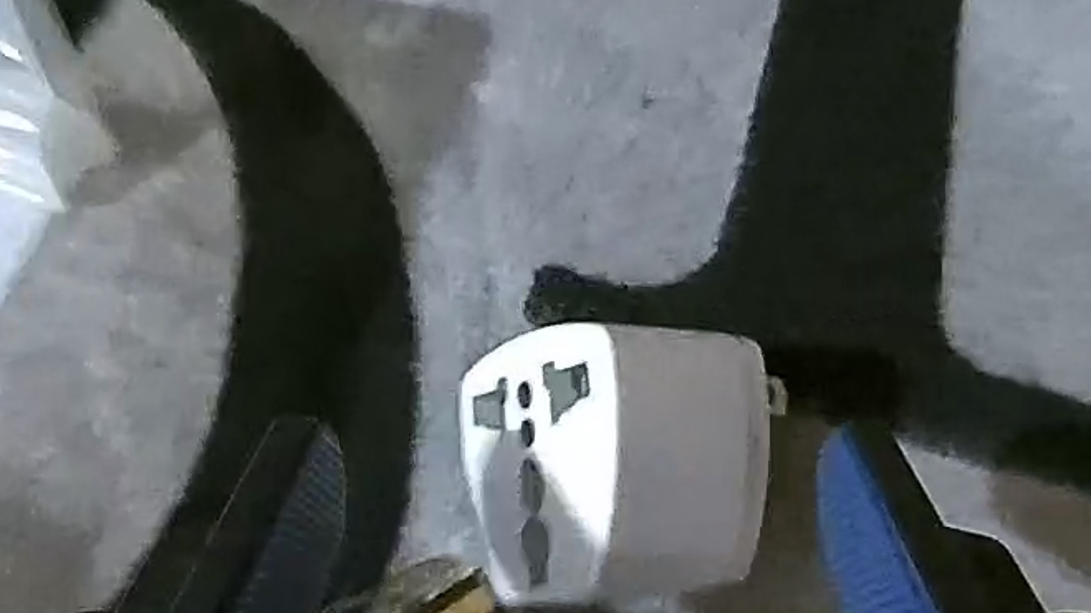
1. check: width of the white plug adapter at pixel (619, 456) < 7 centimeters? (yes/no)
Yes.
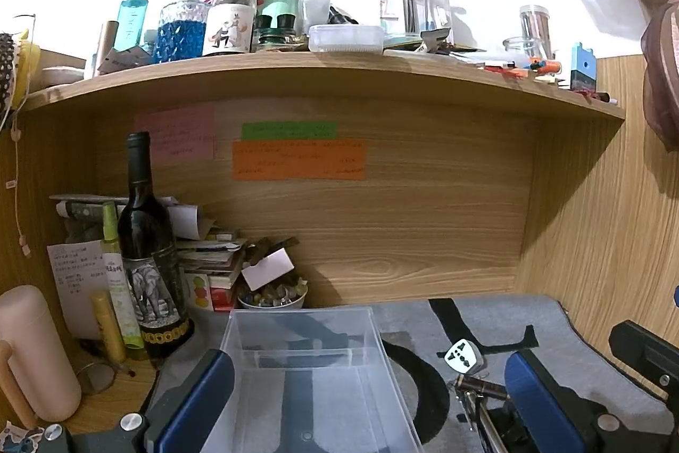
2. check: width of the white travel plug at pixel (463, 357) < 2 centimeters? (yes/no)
No.
